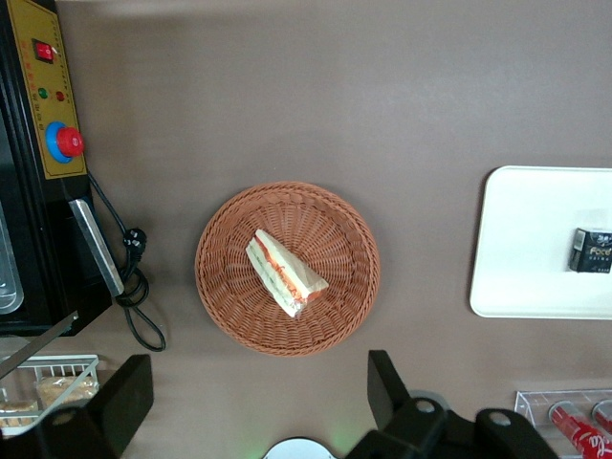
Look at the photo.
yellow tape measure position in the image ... yellow tape measure not found
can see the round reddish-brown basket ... Y
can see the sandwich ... Y
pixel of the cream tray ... (526, 249)
